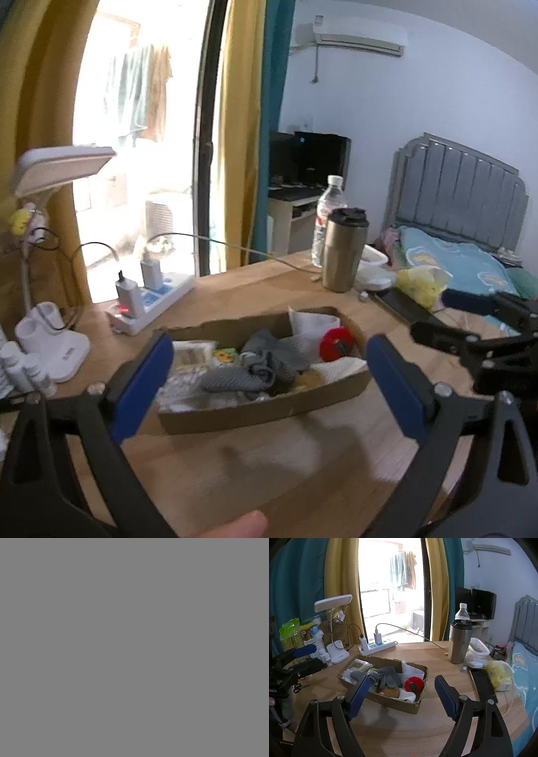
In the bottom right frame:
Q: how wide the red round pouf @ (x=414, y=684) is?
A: 5.0 centimetres.
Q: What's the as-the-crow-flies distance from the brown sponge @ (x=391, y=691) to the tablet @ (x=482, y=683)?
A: 30.2 centimetres.
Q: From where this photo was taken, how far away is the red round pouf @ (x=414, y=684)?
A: 24.5 centimetres.
